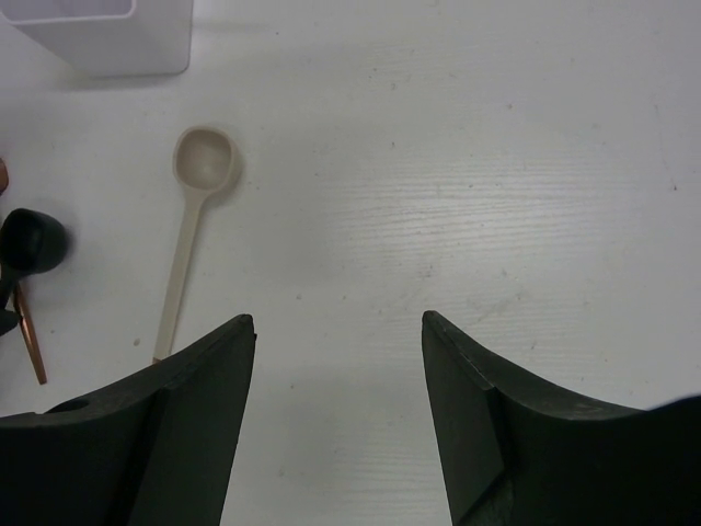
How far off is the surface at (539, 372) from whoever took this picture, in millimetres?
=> 292 millimetres from the camera.
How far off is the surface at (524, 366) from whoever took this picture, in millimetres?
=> 293 millimetres from the camera.
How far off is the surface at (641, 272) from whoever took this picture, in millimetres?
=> 290 millimetres from the camera.
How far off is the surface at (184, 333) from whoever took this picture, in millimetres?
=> 319 millimetres from the camera.
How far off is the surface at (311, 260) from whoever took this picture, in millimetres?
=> 314 millimetres from the camera.
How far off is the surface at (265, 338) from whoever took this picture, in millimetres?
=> 313 millimetres from the camera.
